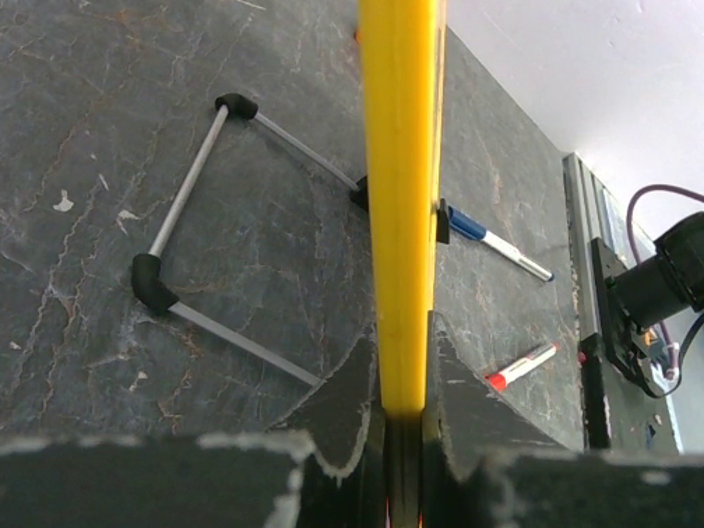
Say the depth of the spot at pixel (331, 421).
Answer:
8.3 cm
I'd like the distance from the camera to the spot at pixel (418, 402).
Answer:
8.8 cm
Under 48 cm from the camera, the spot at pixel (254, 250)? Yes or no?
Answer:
Yes
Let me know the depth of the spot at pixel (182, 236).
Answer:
27.8 cm
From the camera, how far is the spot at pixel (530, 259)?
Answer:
51.9 cm
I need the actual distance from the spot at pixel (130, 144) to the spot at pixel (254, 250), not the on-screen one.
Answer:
7.4 cm
